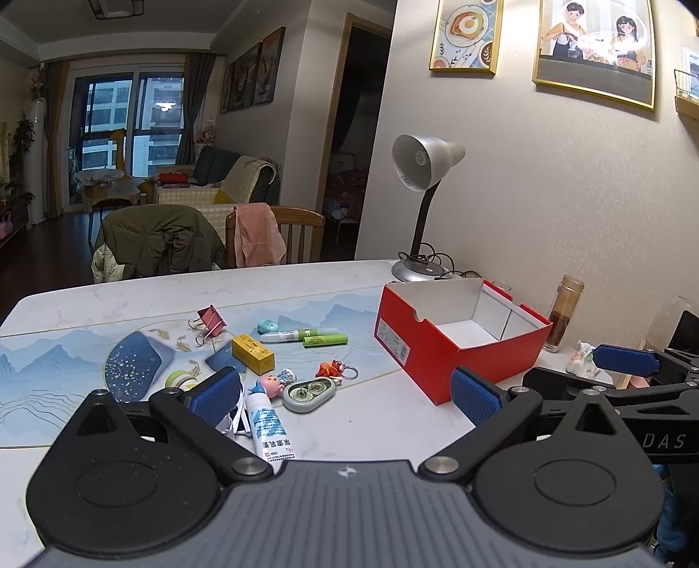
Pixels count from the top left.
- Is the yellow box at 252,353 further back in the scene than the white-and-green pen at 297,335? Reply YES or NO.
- NO
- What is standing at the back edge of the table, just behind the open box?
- It is a desk lamp with a pale, bell-shaped shade and a dark neck.
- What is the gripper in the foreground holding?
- The gripper isn't holding anything; its jaws are open and empty.
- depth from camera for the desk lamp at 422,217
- 92.1 centimeters
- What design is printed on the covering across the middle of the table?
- It has a design of misty blue mountains.
